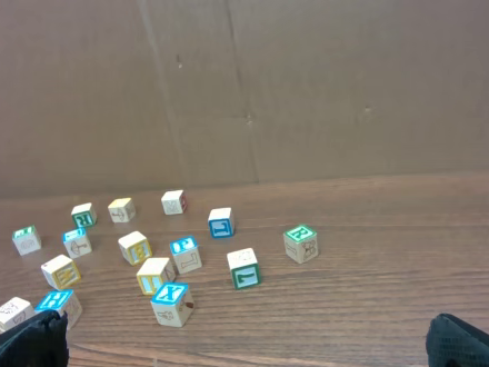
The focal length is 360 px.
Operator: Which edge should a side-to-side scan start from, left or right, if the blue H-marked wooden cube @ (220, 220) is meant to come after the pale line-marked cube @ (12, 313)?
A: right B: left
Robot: B
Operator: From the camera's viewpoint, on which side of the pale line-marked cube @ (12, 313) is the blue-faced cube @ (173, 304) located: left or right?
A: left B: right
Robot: B
